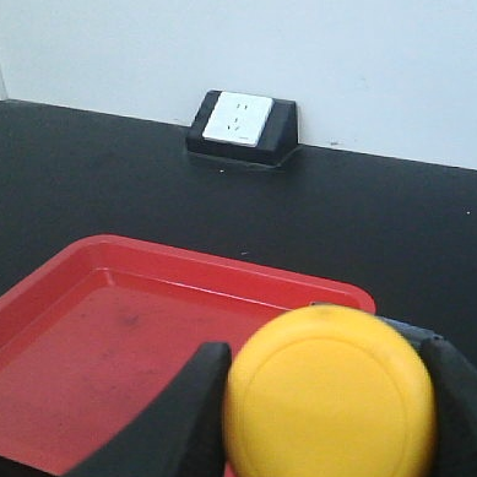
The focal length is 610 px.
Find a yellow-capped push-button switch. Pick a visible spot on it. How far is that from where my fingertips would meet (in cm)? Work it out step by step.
Where the fingertips would meet: at (324, 386), depth: about 12.0 cm
Yellow-capped push-button switch: at (329, 399), depth: about 10.2 cm
Forward = object depth - fingertip depth = 10.2 - 12.0 = -1.8 cm
Right of the fingertips: about 0.1 cm
Down from the fingertips: about -0.2 cm
Straight-line distance = sqrt(forward^2 + right^2 + down^2) = sqrt((-1.8)^2 + 0.1^2 + (-0.2)^2) = 1.8 cm
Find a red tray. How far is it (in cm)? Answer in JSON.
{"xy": [50, 370], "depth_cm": 52.0}
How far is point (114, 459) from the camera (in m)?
0.077
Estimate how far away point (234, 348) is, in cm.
54.3
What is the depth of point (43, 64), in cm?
103.8
